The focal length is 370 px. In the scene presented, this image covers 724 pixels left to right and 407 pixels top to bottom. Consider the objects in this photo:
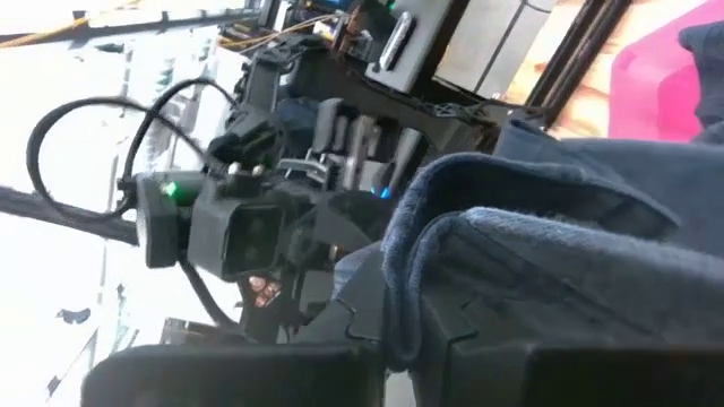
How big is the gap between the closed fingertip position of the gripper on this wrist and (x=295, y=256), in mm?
138

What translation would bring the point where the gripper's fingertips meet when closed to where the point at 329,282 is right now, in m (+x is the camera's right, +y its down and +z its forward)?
(-0.029, 0.028, 0.120)

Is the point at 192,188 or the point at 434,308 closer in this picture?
the point at 434,308

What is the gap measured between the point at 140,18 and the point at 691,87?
3.328 meters

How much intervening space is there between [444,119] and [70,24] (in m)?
2.350

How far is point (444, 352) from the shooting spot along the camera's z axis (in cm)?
6.6

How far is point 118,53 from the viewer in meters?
3.586

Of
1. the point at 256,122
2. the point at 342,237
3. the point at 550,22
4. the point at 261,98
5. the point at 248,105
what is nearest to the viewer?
the point at 342,237

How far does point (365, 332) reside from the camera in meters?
0.061

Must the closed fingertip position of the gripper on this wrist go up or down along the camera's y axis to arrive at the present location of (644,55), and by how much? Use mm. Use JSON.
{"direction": "up", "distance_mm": 195}

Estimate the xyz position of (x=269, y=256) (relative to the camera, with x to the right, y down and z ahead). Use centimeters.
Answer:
(-5.8, 3.2, 23.8)

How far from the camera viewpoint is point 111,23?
2.353 metres

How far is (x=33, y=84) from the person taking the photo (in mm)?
2783

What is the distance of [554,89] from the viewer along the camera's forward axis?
0.597m

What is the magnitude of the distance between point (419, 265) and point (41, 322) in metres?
4.373

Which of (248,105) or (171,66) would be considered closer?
(248,105)

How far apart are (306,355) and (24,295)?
13.806 ft

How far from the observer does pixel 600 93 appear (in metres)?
0.525

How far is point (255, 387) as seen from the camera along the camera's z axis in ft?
0.117

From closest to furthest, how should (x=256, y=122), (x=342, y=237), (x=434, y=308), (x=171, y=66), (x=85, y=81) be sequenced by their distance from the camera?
(x=434, y=308) < (x=342, y=237) < (x=256, y=122) < (x=85, y=81) < (x=171, y=66)

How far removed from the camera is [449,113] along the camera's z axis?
0.569 meters

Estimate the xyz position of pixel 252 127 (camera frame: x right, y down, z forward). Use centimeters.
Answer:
(-9.2, -6.9, 31.8)

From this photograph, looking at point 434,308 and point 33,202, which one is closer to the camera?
point 434,308

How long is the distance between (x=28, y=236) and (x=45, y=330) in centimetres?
91.1

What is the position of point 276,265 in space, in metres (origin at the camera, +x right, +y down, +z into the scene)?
(-0.054, 0.038, 0.241)

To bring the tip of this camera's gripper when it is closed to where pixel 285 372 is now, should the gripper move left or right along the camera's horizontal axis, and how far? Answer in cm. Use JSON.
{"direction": "left", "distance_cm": 1.8}
